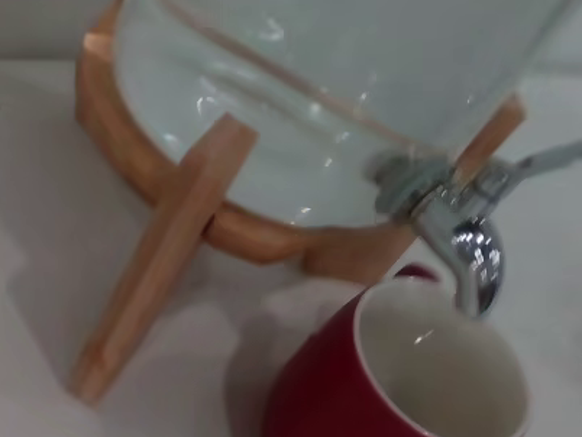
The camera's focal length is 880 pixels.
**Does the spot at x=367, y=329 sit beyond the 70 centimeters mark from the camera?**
No.

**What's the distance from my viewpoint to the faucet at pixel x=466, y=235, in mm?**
356 millimeters.

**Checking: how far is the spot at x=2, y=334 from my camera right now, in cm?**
36.3 centimeters.

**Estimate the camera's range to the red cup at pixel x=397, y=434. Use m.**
0.320 meters.

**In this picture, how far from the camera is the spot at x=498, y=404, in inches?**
14.1 inches.

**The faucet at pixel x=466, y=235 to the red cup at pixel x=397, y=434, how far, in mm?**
86 millimeters.

